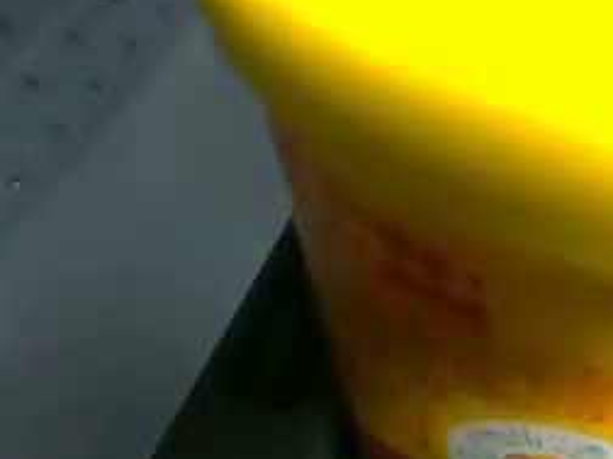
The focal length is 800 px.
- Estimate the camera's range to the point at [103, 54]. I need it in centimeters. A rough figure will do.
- 34 centimeters.
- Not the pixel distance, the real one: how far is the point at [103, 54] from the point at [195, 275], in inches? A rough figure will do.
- 4 inches.
